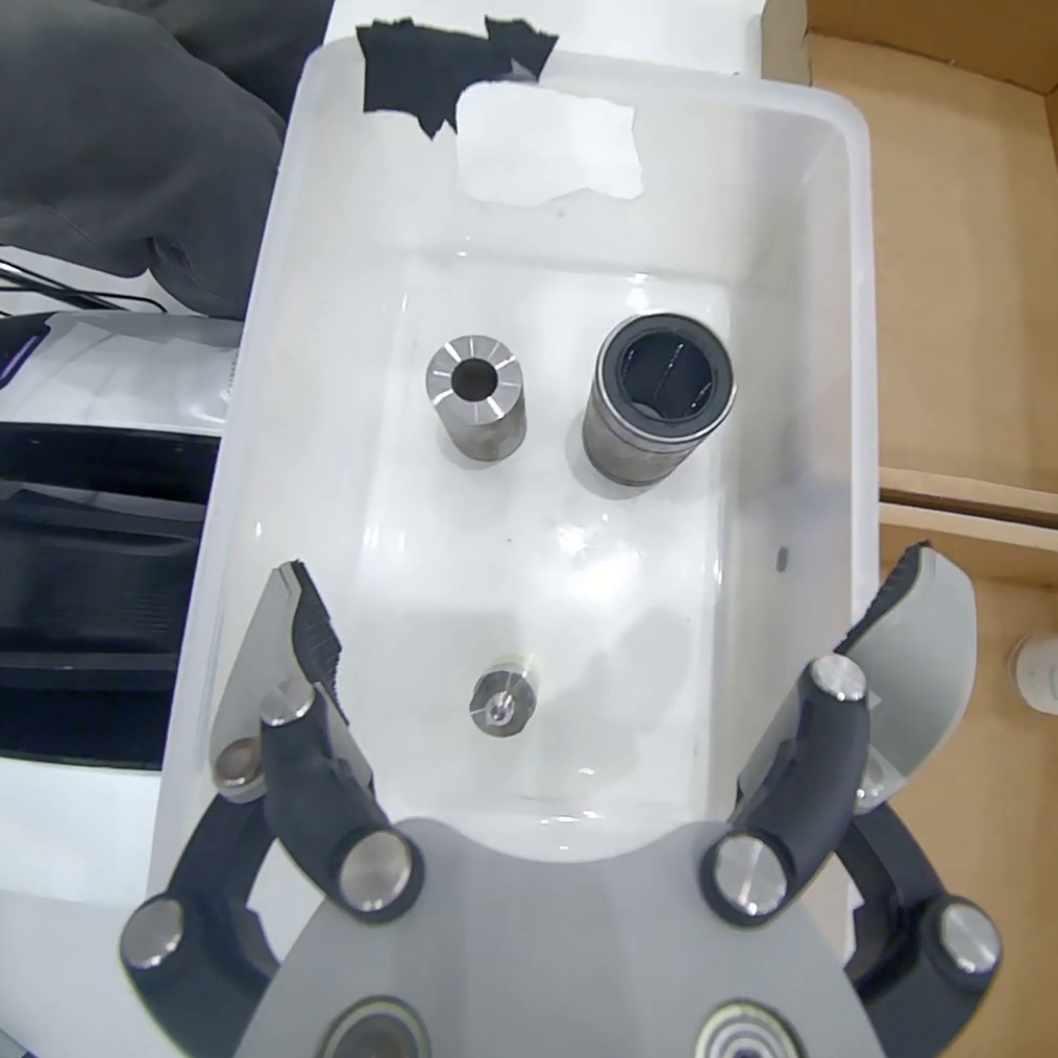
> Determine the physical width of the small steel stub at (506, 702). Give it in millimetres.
24 millimetres
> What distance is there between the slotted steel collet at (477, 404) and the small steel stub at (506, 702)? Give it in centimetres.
11.2 centimetres
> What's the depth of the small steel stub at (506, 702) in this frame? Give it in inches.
7.1 inches
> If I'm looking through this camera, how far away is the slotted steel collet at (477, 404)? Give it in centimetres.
19.2 centimetres
